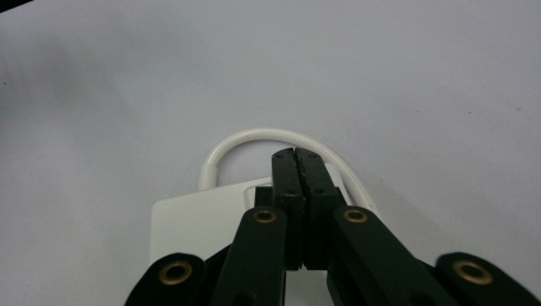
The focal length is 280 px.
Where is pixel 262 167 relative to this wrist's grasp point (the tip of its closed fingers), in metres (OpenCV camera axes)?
(-0.013, -0.001, 0.038)

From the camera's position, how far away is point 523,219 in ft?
0.401

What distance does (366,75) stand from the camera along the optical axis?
17.8 centimetres

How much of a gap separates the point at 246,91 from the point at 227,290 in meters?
0.149

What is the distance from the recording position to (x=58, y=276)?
0.134 meters

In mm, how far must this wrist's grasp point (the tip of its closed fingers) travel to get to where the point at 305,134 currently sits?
51

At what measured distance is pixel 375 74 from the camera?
17.7 centimetres

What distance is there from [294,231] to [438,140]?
113 millimetres

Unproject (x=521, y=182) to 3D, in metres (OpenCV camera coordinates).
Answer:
(0.120, 0.014, 0.131)

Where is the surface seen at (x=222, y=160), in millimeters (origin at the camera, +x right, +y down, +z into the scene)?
(-26, 4, 156)

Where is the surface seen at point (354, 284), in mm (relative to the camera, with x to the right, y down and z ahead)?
(19, 30, 63)

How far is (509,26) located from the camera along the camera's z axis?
0.186m

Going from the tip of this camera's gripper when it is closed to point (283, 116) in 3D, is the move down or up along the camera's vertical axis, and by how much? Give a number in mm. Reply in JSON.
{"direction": "up", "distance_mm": 31}

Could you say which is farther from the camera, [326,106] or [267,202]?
[326,106]

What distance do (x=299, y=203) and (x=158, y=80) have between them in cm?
16.3

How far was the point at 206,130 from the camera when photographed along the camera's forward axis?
16.9 centimetres

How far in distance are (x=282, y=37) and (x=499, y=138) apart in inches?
5.92

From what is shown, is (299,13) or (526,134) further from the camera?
(299,13)

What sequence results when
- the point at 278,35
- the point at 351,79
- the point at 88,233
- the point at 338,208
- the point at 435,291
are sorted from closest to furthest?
1. the point at 435,291
2. the point at 338,208
3. the point at 88,233
4. the point at 351,79
5. the point at 278,35

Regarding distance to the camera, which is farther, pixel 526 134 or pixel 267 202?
pixel 526 134

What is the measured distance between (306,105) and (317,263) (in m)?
0.111

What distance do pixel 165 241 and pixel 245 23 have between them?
0.180 m

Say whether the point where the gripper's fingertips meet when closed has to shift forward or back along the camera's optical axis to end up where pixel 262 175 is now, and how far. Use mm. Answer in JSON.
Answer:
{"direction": "forward", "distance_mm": 36}

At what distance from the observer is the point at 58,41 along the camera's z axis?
241 millimetres

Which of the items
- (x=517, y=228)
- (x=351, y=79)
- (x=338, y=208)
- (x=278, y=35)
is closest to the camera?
(x=338, y=208)

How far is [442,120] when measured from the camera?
154mm

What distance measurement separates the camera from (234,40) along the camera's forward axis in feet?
0.699
